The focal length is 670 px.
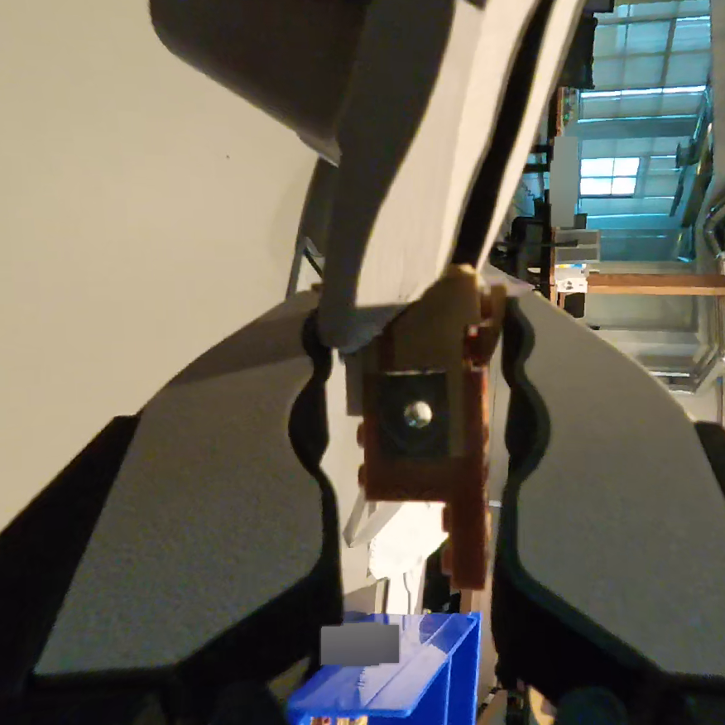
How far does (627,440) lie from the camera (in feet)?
0.288

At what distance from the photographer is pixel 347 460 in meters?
0.545

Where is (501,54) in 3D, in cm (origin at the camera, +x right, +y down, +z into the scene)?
(2.4, -5.0, 10.6)

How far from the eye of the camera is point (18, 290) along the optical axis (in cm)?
23.3

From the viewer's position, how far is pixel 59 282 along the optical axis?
0.817ft

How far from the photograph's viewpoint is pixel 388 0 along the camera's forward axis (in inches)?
3.55

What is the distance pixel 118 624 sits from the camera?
0.069 meters

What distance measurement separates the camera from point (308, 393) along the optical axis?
0.330 feet

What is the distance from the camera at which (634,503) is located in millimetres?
79

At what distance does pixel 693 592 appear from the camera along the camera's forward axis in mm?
68
